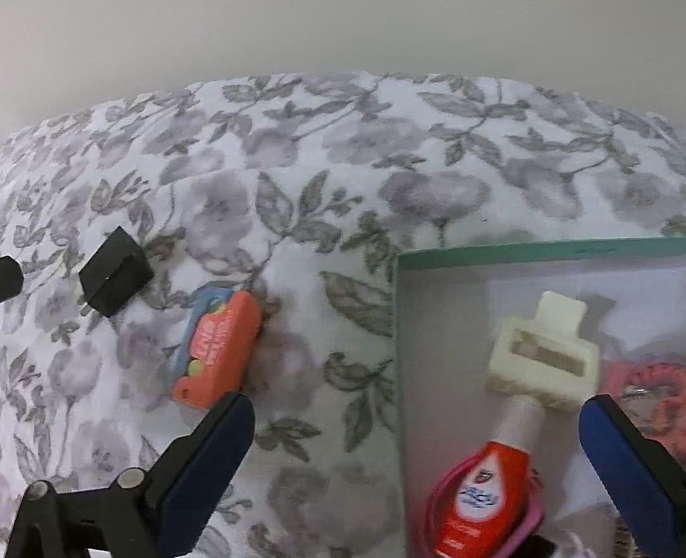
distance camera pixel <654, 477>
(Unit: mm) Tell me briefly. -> The camera is 54 millimeters from pixel <654, 477>.
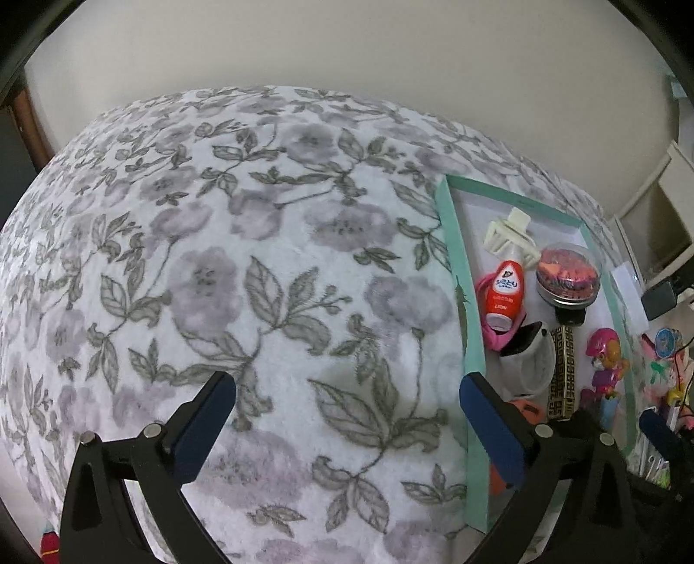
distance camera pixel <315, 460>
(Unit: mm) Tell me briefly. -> The camera is 142 millimeters from pixel <315, 460>.
